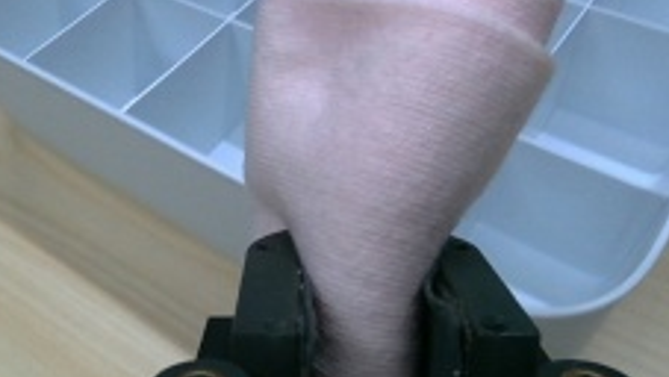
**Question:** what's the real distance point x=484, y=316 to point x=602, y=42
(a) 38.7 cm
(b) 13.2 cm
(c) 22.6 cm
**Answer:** c

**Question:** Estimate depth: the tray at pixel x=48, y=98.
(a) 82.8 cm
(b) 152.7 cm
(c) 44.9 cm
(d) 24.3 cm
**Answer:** d

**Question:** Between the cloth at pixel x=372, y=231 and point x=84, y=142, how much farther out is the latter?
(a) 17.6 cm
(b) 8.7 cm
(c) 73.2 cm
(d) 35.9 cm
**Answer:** a

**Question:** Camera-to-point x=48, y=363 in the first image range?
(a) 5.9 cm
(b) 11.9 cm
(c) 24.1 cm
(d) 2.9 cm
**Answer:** c

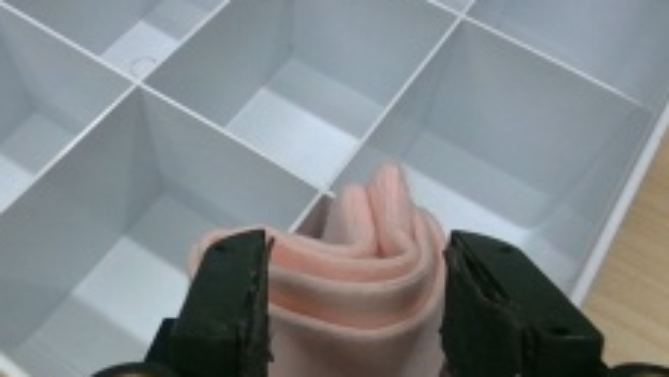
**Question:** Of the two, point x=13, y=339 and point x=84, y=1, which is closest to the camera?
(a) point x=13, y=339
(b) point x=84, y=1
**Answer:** a

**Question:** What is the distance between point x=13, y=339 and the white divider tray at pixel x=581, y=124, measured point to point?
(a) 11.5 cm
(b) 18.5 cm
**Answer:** b

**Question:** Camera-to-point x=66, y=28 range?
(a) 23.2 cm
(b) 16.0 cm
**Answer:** a

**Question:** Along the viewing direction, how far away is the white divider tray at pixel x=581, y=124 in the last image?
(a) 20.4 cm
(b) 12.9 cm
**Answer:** a

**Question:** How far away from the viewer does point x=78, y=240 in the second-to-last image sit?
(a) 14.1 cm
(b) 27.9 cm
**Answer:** b

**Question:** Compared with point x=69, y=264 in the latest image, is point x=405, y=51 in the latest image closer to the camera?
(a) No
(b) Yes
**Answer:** a

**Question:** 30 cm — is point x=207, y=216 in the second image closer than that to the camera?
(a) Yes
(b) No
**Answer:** a

